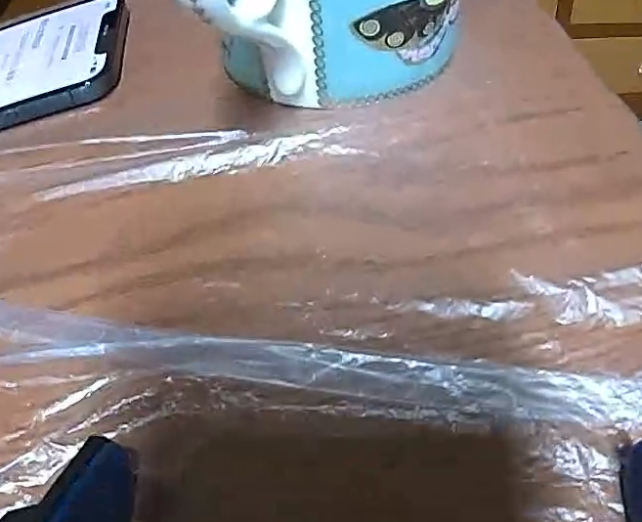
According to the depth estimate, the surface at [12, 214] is 0.16 m from the camera.
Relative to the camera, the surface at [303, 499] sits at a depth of 0.11 m.
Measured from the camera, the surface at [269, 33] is 0.14 m away.
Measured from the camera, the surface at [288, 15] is 0.15 m away.
